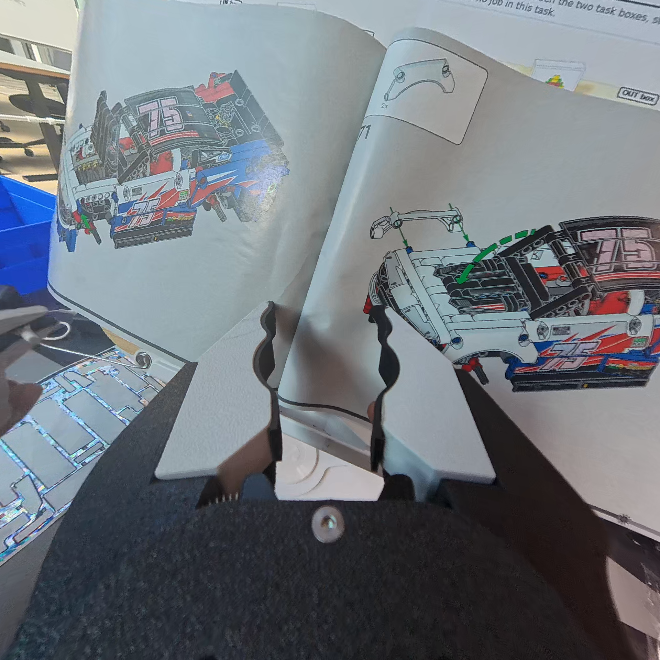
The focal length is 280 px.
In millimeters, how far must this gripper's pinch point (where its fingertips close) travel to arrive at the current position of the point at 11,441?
356

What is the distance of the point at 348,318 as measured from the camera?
0.487 feet

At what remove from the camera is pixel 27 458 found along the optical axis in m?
0.263

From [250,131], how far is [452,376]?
151mm

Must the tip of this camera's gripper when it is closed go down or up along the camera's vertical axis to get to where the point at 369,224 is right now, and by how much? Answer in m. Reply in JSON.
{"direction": "up", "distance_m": 0.038}

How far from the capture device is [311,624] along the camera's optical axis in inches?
1.54

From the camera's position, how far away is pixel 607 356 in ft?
0.450

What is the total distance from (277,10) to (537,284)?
180 mm

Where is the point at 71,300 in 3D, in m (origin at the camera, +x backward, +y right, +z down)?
(-0.193, -0.180, -0.021)

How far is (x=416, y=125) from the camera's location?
0.414 ft

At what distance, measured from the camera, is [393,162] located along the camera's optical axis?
130 mm

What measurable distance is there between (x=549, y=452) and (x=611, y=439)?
0.097ft

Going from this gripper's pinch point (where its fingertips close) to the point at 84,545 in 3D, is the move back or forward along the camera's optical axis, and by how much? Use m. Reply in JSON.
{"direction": "back", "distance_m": 0.103}

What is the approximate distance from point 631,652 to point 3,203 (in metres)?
0.820

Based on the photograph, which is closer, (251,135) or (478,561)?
(478,561)

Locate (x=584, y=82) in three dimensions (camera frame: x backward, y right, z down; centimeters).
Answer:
(-12.5, 11.5, -11.2)

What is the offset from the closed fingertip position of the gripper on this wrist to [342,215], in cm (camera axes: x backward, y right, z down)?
(1.3, 0.6, -4.4)

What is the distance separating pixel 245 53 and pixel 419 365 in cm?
17.1

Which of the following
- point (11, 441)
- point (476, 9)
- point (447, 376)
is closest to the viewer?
point (447, 376)

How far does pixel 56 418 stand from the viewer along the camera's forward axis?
29.6 cm

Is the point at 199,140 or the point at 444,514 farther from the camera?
the point at 199,140

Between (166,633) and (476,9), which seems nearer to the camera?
(166,633)

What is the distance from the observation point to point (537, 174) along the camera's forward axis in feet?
0.418

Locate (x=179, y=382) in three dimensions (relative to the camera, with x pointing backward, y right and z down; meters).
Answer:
(-0.085, -0.046, 0.016)

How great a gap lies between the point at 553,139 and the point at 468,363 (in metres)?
0.110

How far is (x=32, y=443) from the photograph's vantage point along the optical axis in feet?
0.897

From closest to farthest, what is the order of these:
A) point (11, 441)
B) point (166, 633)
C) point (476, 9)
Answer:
point (166, 633) → point (476, 9) → point (11, 441)
